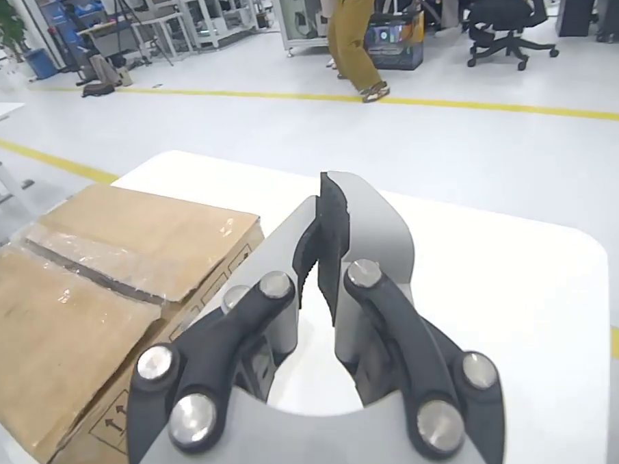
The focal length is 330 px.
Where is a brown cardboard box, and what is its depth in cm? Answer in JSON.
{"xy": [46, 339], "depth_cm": 26.1}
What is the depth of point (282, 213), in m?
0.60
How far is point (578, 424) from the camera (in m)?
0.28
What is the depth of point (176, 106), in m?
3.12
